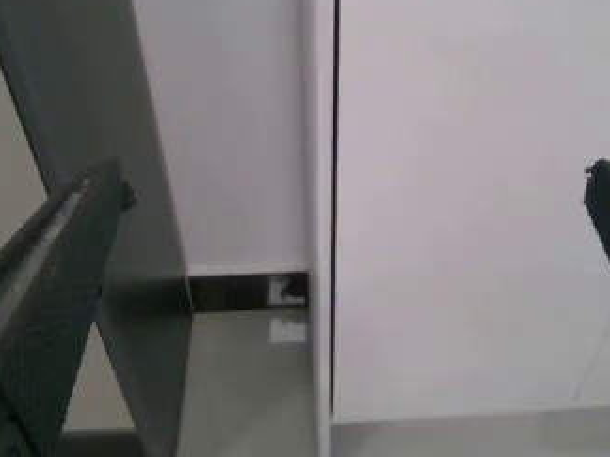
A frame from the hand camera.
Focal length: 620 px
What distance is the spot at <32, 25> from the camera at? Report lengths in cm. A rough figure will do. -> about 37 centimetres
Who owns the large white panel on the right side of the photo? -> I can't tell who owns the white panel from a photo.
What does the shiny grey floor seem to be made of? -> Possibly polished tile
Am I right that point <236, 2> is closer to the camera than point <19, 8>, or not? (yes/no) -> no
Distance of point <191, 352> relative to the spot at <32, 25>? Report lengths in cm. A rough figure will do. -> about 54 centimetres
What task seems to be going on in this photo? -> The gripper seems to be facing a white panel with its jaws open and empty, but the exact task isn't clear.
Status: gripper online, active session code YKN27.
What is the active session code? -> The active session code is YKN27.
